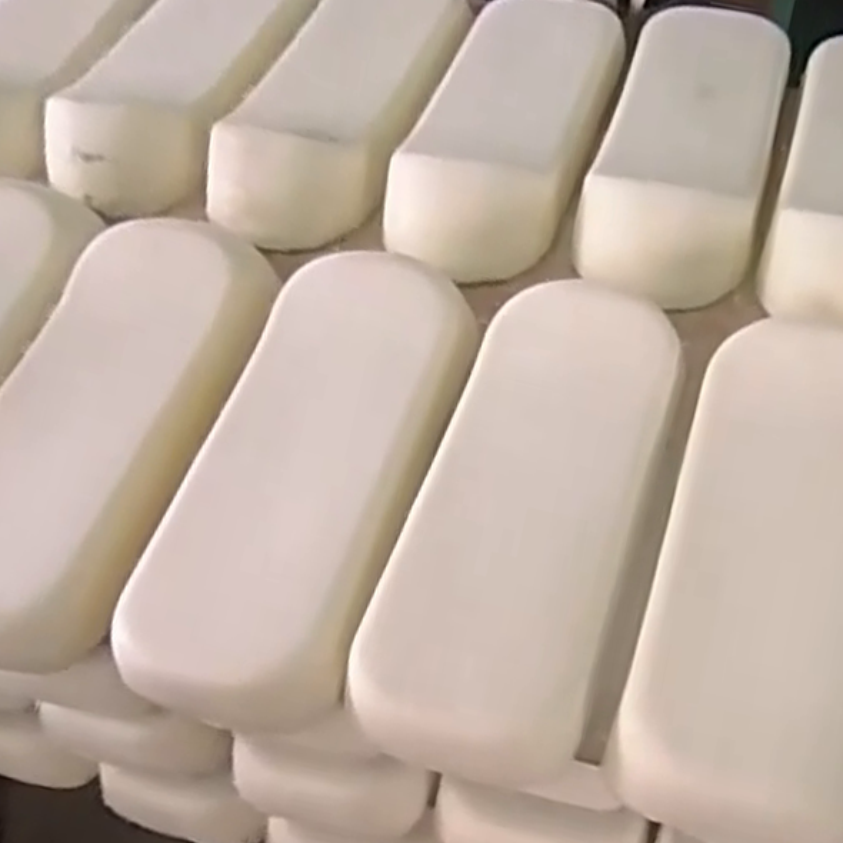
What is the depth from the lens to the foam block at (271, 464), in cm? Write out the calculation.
Opposite edges: (388, 254), (203, 722)
Real size parallel to the image plane ≈ 37.5 cm
Apparent size = √((388 − 203)² + (722 − 254)²) = 503 px
Focal length ≈ 1000 px
Distance from the camera = focal length × real size / apparent size = 1000 × 37.5 / 503 = 74.6 cm
